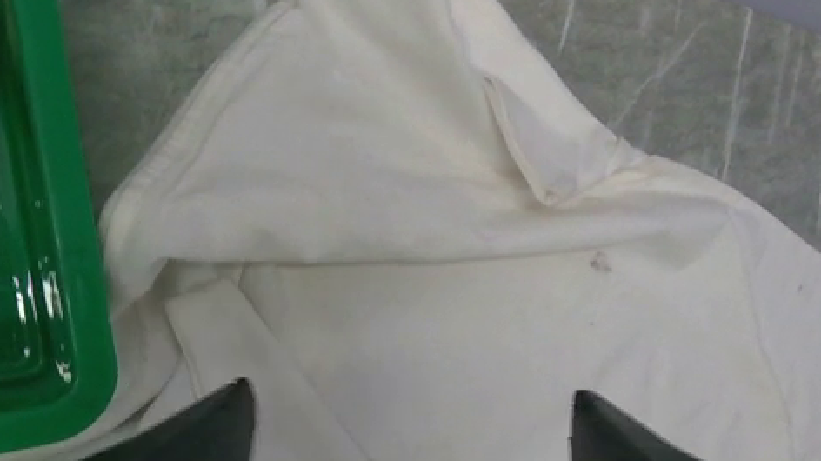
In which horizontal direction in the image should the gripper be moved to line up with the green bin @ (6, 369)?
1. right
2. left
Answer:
2
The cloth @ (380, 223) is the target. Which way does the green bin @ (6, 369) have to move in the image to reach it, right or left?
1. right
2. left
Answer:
1
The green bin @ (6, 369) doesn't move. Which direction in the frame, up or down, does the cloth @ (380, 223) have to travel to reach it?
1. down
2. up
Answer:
1
